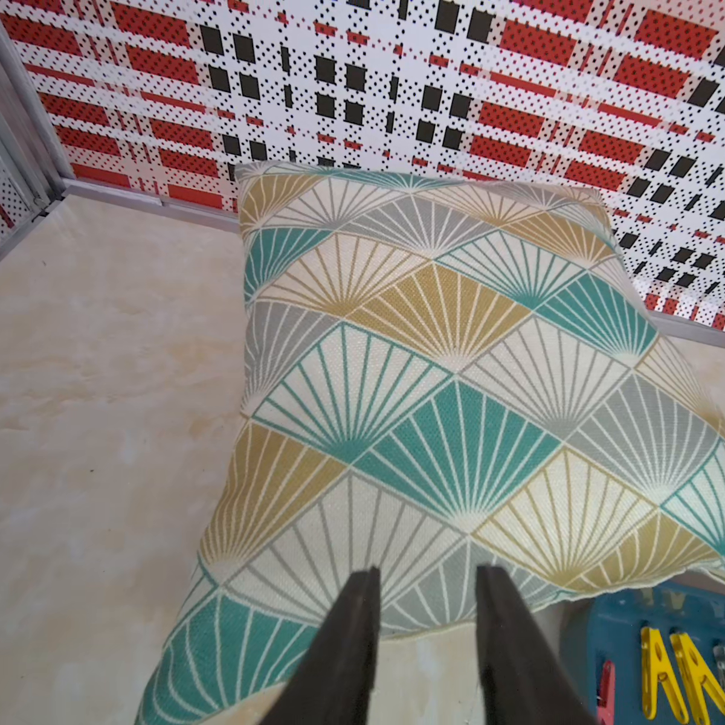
Were the photo reflected across its horizontal midline, where would the yellow clothespin at <658, 673> end up, left or right? Answer in JSON. Answer: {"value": "right"}
If something struck the yellow clothespin at <658, 673> on its left as seen in the photo, would the yellow clothespin at <658, 673> move toward the middle or the edge of the frame? Answer in JSON. Answer: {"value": "the edge"}
